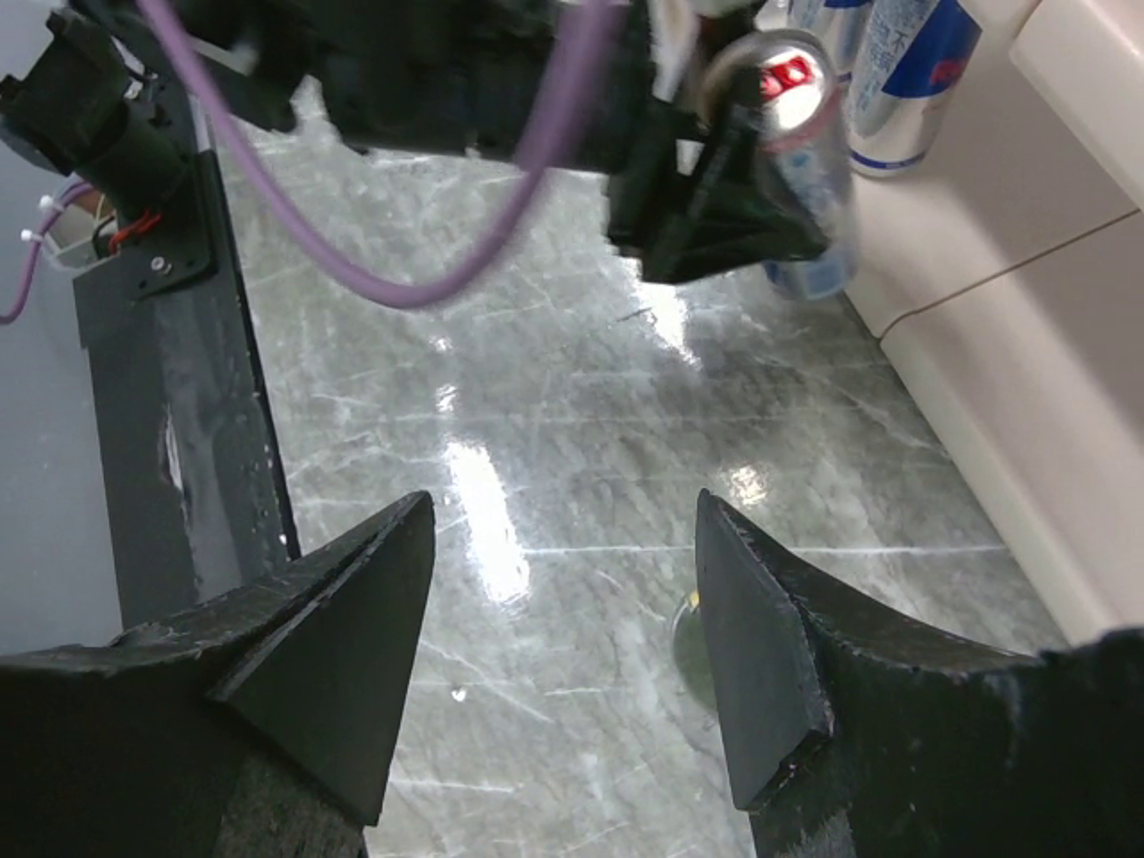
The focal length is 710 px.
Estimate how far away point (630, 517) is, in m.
0.40
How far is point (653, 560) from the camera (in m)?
0.39
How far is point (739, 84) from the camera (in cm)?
21.5
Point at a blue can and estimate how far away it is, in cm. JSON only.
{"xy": [919, 43], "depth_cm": 31.8}
